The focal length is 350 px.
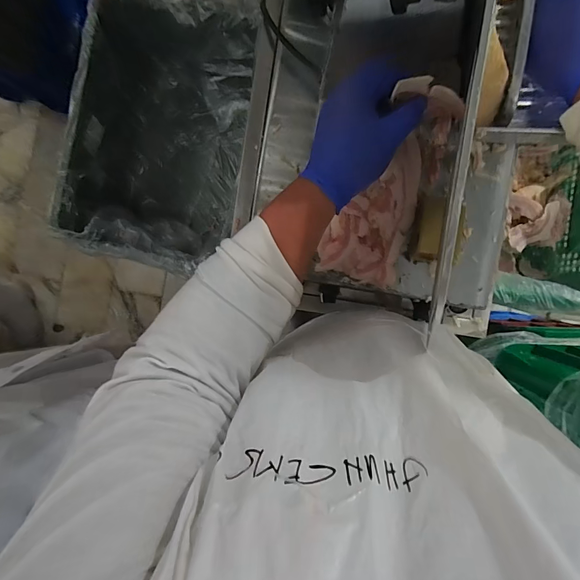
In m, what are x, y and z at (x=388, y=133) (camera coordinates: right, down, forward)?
(0.093, -0.146, 0.321)

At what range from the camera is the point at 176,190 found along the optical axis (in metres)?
0.934

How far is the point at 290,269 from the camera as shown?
1.048ft

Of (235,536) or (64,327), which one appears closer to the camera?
(235,536)

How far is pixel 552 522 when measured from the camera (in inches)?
7.27

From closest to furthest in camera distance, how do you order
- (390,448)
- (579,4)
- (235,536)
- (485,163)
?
(235,536) < (390,448) < (579,4) < (485,163)

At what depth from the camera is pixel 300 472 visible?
0.687 feet

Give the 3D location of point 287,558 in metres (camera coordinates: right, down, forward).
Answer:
(0.000, 0.124, 0.165)

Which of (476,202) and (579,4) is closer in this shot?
(579,4)

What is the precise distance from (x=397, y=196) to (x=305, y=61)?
25.6 centimetres

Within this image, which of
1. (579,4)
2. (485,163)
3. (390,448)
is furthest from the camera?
(485,163)

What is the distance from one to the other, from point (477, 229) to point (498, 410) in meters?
0.233

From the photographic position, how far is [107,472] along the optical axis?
8.48 inches

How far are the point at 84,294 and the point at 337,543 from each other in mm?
1725

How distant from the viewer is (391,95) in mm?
315

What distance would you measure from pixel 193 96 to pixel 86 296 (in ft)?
3.641

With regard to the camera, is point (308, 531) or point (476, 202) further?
point (476, 202)

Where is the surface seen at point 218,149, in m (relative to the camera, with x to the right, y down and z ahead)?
(-0.182, -0.367, 0.923)

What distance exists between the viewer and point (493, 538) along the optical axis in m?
0.156

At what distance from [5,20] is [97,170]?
0.793 meters

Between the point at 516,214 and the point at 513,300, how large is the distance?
282 mm

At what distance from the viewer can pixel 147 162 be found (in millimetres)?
923

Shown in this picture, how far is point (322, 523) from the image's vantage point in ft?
0.591
